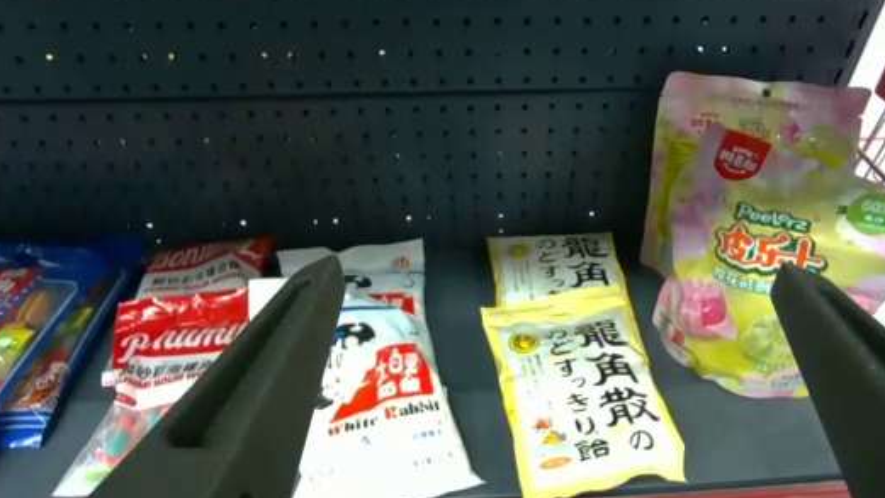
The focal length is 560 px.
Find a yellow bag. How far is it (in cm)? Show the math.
Pixel: (595, 432)
Edges: (506, 411), (650, 379)
Span in pixels = sqrt((650 - 506)^2 + (411 - 379)^2) = 148 px
Actual span: about 10.3 cm
Depth = focal length * actual span / span in pixels = 560 * 10.3 / 148 = 39.0 cm
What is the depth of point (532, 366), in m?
0.39
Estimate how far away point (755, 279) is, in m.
0.36
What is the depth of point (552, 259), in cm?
47.0
